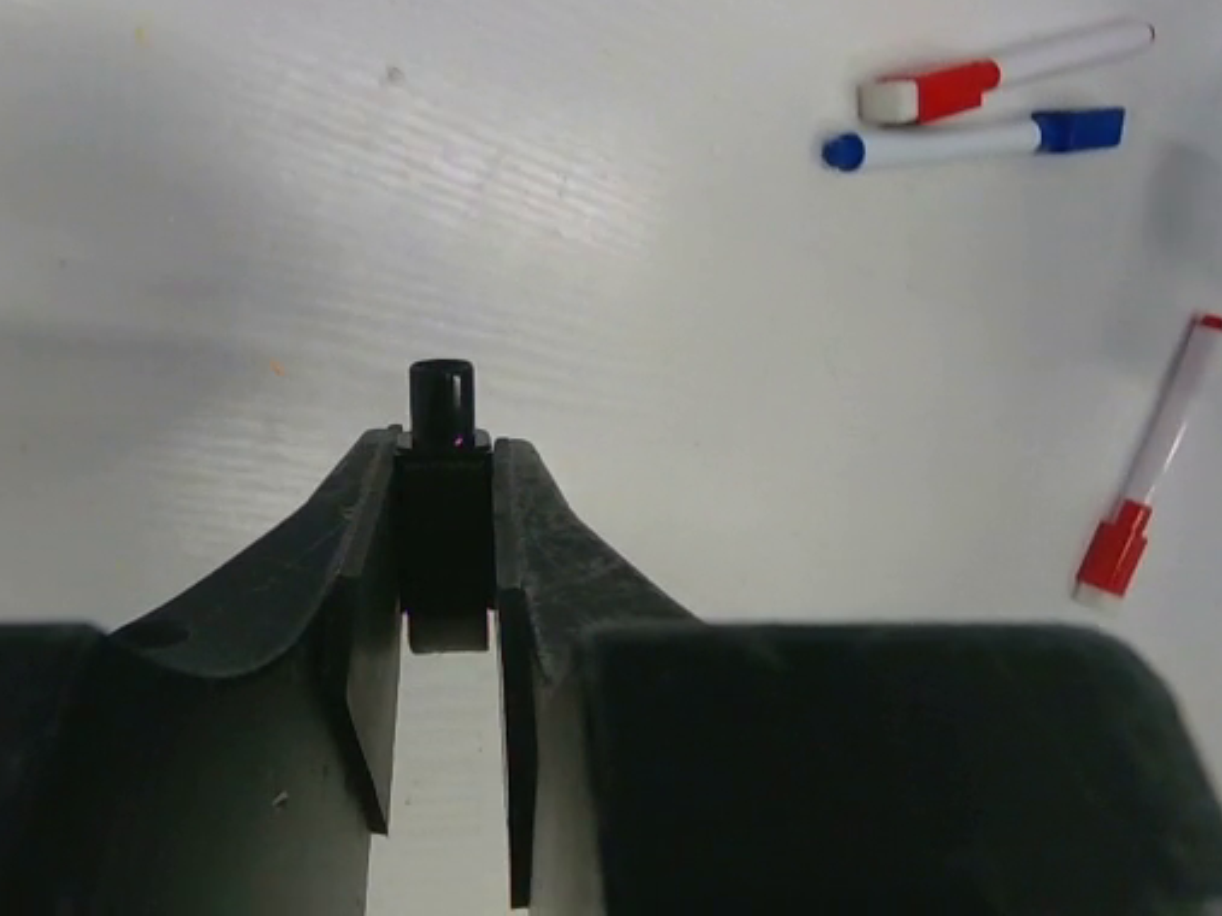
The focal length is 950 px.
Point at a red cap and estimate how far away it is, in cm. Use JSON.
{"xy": [1117, 548], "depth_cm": 32.8}
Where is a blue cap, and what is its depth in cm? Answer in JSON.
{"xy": [1073, 131], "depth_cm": 25.7}
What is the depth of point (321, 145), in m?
0.175
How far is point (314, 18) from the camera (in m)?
0.169
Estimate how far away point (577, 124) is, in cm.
19.8
